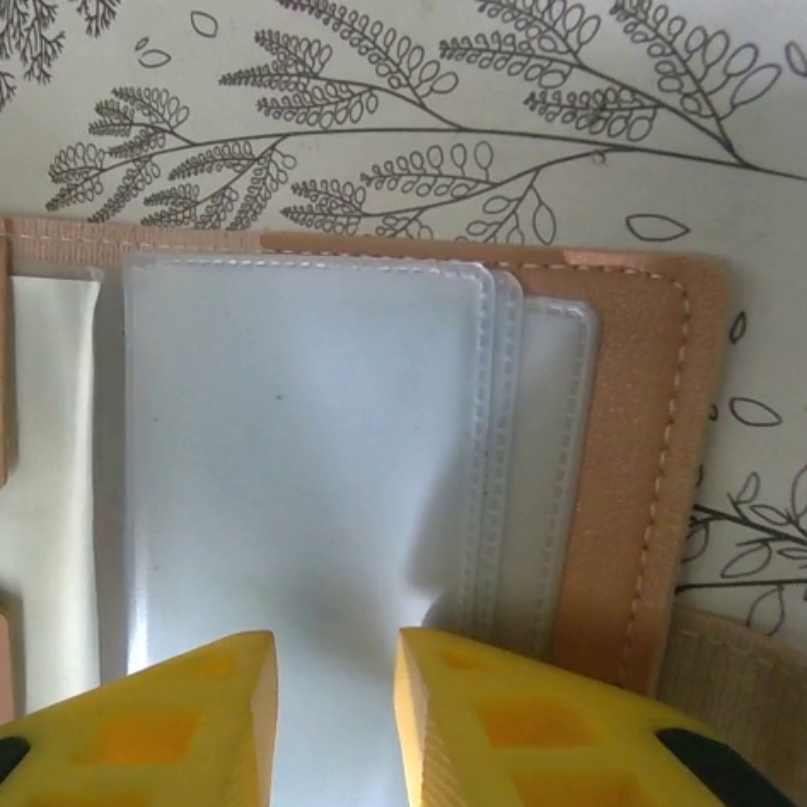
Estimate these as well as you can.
jaws-to-card holder at (294,444) translation: left: 0.7 centimeters; up: 2.7 centimeters; forward: 1.5 centimeters
